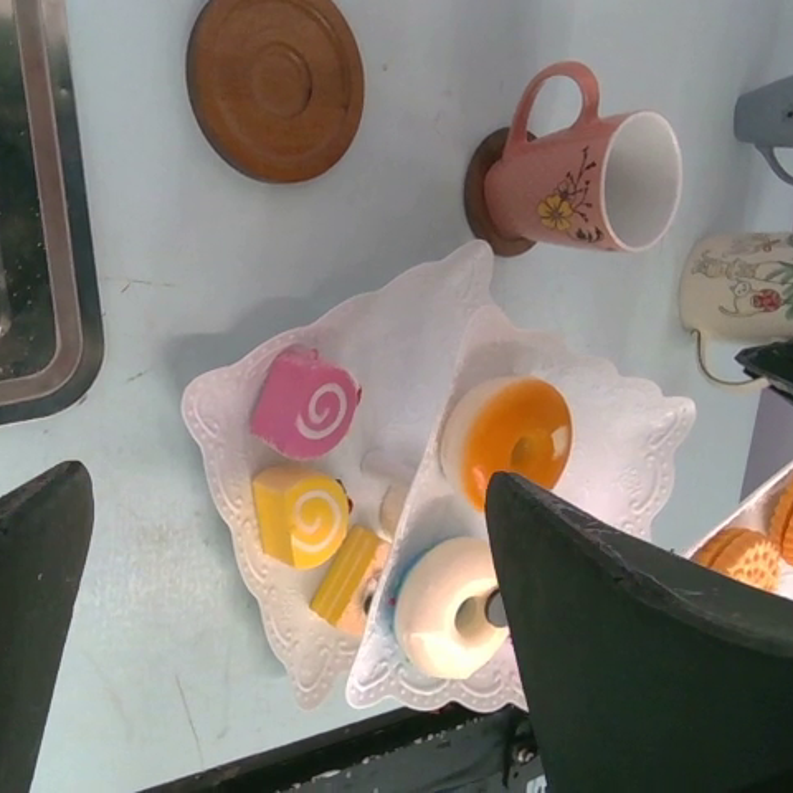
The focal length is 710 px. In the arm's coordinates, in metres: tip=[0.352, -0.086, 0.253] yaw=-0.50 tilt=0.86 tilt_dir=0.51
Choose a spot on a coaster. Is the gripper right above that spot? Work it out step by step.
Coaster: pixel (276, 81)
Going straight down, the gripper lands at: (26, 358)
Offset right in the picture ≈ 0.141 m
Offset up in the picture ≈ 0.146 m
Picture right, in the arm's axes = (cos(yaw), sin(yaw)) = (cos(-0.50), sin(-0.50)) = (0.878, -0.479)
Picture up, in the arm's axes = (-sin(yaw), cos(yaw)) = (0.479, 0.878)
Move = offset right × picture right + offset up × picture up = 0.141 × (0.878, -0.479) + 0.146 × (0.479, 0.878) = (0.194, 0.061) m
Target = tip + move = (0.352, -0.086) + (0.194, 0.061) = (0.546, -0.025) m
Distance to move = √(0.194² + 0.061²) = 0.203 m
Lined up (within 0.02 m)? 0.203 ≥ 0.02, so no
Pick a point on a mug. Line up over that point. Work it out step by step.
Mug: pixel (584, 185)
Going straight down, the gripper lands at: (26, 358)
Offset right in the picture ≈ 0.296 m
Offset up in the picture ≈ 0.090 m
Picture right, in the arm's axes = (cos(yaw), sin(yaw)) = (cos(-0.50), sin(-0.50)) = (0.878, -0.479)
Picture up, in the arm's axes = (-sin(yaw), cos(yaw)) = (0.479, 0.878)
Move = offset right × picture right + offset up × picture up = 0.296 × (0.878, -0.479) + 0.090 × (0.479, 0.878) = (0.303, -0.063) m
Target = tip + move = (0.352, -0.086) + (0.303, -0.063) = (0.655, -0.149) m
Distance to move = √(0.303² + (-0.063)²) = 0.309 m
Lined up already (within 0.02 m)? 0.309 ≥ 0.02, so no
